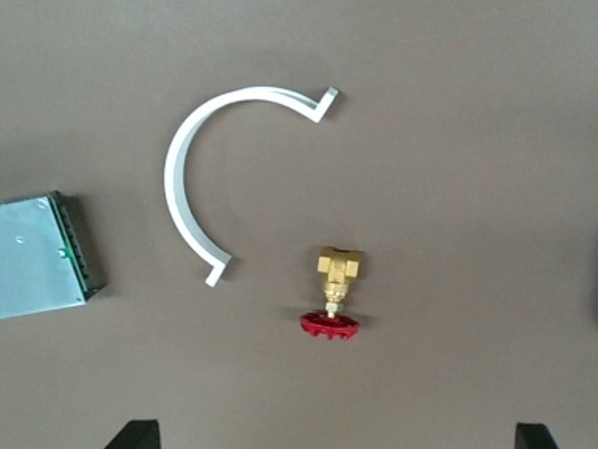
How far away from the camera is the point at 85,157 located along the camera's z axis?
0.546 m

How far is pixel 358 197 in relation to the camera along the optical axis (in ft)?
1.691

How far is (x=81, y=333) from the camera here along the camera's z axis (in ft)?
1.970

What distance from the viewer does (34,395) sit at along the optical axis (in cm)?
63.0

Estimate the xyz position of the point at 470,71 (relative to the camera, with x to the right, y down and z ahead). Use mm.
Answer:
(138, -123, 470)

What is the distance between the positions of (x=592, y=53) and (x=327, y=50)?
0.211 meters

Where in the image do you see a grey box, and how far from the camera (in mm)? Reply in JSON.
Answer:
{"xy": [2, 256], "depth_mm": 544}

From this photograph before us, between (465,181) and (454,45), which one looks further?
(465,181)

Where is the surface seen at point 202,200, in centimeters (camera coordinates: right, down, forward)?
(-8.3, -2.1, 54.0)

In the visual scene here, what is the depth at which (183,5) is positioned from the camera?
0.493m

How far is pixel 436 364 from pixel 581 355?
135 millimetres

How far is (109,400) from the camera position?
61.8 cm

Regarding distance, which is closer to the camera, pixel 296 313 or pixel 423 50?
pixel 423 50

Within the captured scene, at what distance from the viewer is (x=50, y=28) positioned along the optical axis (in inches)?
20.36

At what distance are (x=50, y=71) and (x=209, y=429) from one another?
1.185 ft

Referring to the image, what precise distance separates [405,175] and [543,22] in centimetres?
16.3

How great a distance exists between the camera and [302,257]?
21.27 inches

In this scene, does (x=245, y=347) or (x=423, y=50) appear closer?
(x=423, y=50)
